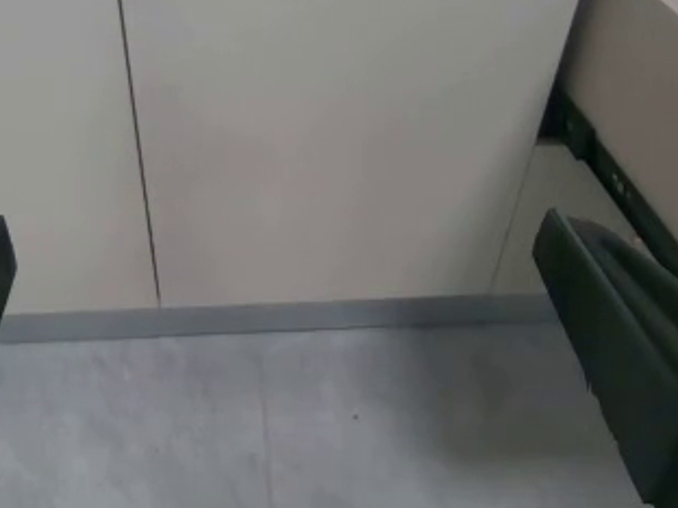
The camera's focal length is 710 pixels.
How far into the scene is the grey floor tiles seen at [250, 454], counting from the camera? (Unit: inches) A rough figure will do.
34in
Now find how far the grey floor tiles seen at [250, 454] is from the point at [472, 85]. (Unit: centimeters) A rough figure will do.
49cm
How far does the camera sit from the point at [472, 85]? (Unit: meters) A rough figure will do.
0.73m
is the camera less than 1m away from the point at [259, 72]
yep
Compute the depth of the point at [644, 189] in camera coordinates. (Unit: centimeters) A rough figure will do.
64cm
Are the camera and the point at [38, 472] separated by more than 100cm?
nope
